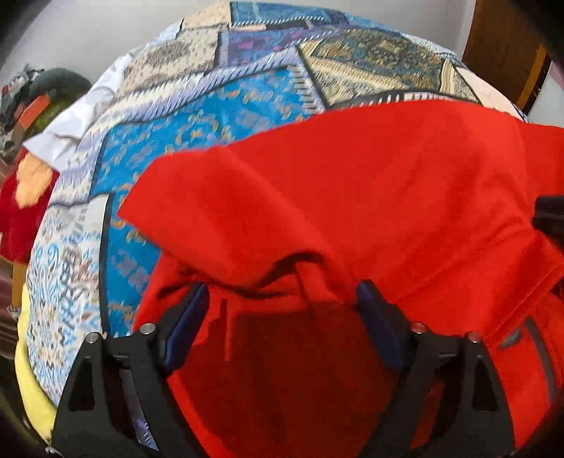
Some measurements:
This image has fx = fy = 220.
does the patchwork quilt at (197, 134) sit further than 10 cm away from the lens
yes
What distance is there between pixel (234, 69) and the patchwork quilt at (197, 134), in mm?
~101 mm
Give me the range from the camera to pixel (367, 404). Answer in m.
I'd say 0.077 m.
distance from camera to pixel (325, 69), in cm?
19.3 cm, roughly.
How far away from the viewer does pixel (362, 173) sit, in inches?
5.0 in or so.
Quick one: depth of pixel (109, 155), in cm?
Its depth is about 18.5 cm.
